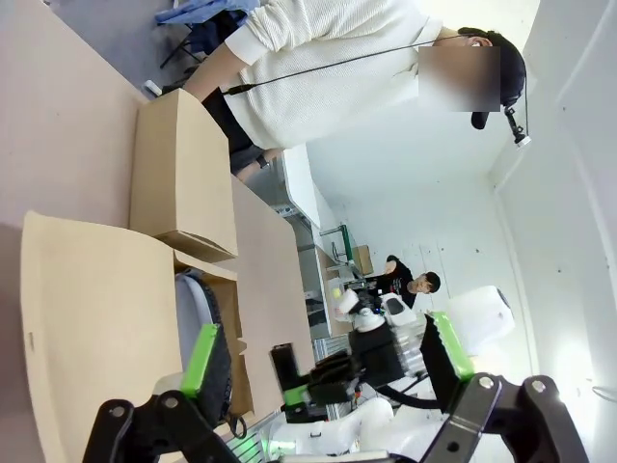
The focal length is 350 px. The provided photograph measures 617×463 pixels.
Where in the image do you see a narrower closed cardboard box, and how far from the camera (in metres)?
(183, 173), 0.461 metres

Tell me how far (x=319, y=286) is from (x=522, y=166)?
245.0cm

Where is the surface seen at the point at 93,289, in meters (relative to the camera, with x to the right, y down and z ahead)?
(-0.197, 0.049, 0.276)

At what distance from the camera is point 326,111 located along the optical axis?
88.0 cm

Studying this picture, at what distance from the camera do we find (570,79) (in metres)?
1.943

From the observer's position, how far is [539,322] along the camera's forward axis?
9.531 feet

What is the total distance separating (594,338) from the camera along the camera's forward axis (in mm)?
2006

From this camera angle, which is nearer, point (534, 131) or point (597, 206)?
point (597, 206)

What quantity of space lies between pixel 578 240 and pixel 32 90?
3179mm

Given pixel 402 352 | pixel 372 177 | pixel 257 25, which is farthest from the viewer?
pixel 372 177

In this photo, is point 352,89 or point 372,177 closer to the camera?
point 352,89

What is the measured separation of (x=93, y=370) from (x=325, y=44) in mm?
806

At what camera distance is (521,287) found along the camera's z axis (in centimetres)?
327.2

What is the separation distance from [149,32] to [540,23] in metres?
2.998

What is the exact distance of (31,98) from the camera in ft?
0.956

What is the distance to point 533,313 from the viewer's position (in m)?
3.036

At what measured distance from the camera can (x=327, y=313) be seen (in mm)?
2220

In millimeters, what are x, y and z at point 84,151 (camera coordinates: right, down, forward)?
(-290, -110, 380)
